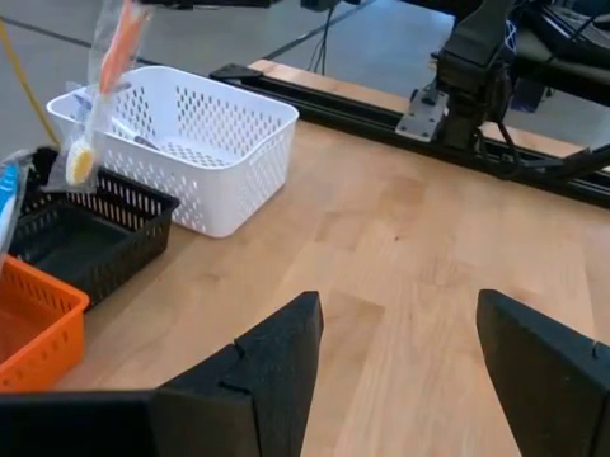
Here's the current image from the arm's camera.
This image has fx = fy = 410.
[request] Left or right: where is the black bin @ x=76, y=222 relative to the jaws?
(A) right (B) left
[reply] (B)
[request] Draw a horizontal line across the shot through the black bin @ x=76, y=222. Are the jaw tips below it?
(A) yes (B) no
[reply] (A)
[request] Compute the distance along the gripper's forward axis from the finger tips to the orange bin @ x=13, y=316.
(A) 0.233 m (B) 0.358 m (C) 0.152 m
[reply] (C)
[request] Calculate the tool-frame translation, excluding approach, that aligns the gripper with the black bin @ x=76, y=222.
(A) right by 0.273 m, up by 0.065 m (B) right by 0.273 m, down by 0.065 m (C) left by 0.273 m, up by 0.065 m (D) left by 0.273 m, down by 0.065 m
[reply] (D)
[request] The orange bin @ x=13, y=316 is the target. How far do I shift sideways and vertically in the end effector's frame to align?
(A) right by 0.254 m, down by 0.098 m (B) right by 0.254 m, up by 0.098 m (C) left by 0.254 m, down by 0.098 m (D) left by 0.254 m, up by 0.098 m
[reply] (C)
